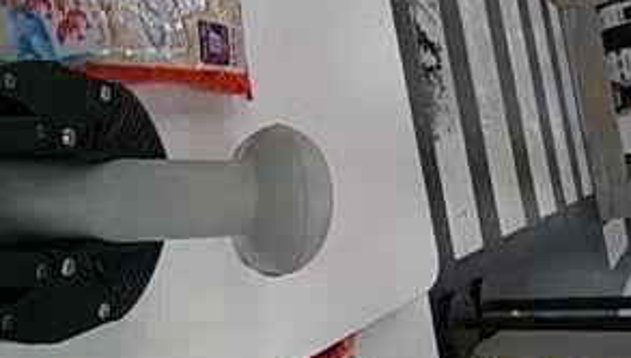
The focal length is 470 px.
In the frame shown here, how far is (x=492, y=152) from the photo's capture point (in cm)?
305.6

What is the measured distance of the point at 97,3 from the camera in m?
0.240

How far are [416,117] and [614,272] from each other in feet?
16.627

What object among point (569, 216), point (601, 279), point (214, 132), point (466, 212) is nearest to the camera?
point (214, 132)

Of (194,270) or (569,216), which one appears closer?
(194,270)

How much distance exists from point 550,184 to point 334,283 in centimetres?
415.1

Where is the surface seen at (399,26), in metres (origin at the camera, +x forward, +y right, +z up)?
(2.321, 0.409, 0.741)

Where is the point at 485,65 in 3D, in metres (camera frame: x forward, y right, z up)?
(3.232, 1.158, 0.769)

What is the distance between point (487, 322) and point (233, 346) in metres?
2.066

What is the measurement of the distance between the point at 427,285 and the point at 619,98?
9585 millimetres

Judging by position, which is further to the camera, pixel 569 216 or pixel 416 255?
pixel 569 216

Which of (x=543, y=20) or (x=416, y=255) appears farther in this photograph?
(x=543, y=20)

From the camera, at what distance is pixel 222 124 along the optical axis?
1.145ft

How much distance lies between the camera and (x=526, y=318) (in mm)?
2032

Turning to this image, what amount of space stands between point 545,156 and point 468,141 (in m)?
1.740

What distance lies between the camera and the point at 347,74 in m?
0.489

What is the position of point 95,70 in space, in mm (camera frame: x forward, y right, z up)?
(250, -118, 58)

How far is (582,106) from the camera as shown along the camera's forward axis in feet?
18.952

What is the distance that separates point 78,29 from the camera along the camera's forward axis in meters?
0.232

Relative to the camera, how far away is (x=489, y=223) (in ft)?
9.281

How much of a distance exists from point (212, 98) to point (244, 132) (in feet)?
0.120

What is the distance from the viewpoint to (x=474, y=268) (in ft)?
8.304

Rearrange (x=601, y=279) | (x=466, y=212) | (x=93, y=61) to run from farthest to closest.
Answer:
(x=601, y=279) > (x=466, y=212) > (x=93, y=61)
